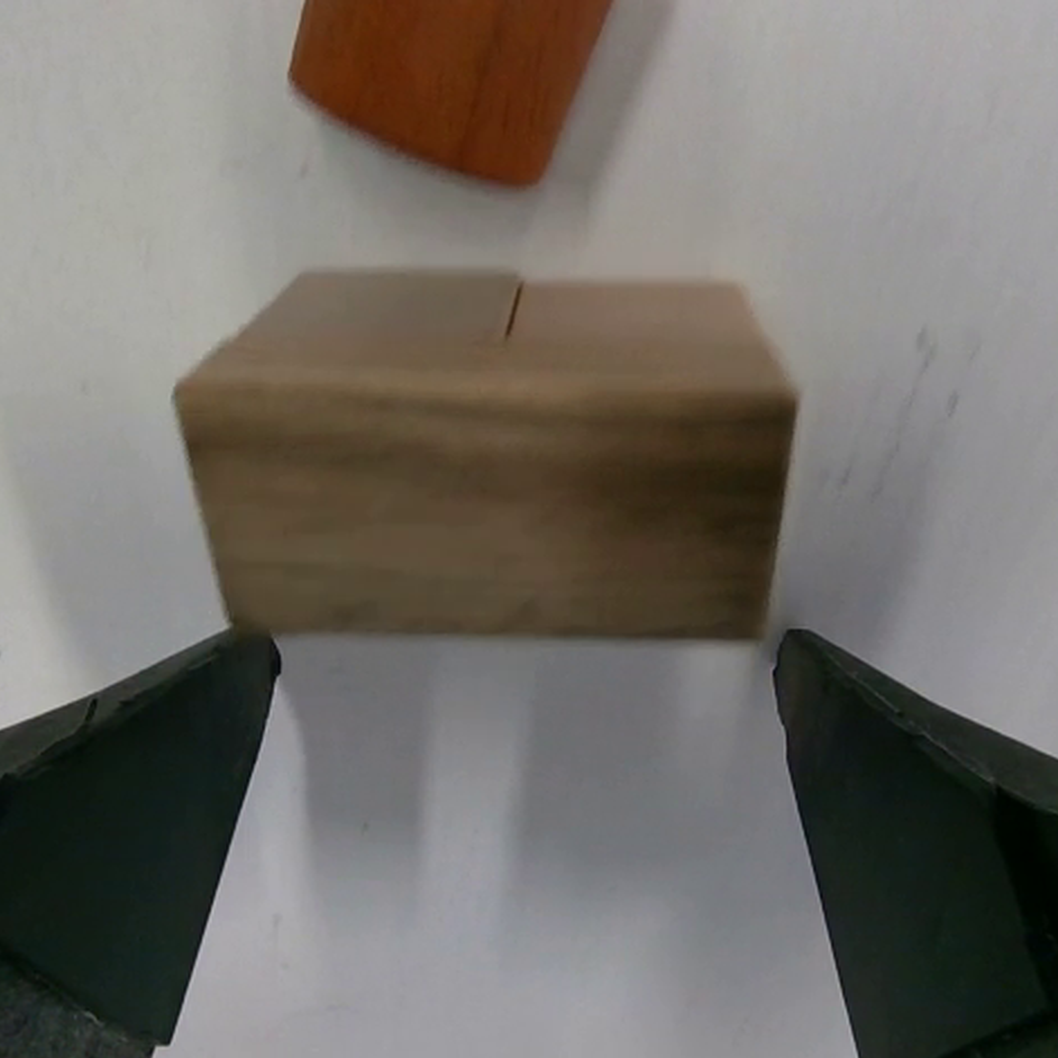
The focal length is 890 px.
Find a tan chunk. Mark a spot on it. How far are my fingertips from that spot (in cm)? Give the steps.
Where the fingertips would meet: pixel (521, 644), depth ~ 14.9 cm
Tan chunk: pixel (490, 484), depth ~ 8.6 cm
Forward = object depth - fingertip depth = 8.6 - 14.9 = -6.3 cm
Right of the fingertips ~ -0.1 cm
Down from the fingertips ~ -2.3 cm
Distance = sqrt(forward**2 + right**2 + down**2) = sqrt((-6.3)**2 + (-0.1)**2 + (-2.3)**2) = 6.7 cm
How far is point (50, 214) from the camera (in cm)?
11.8
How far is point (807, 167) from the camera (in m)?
0.11
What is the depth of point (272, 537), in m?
0.09
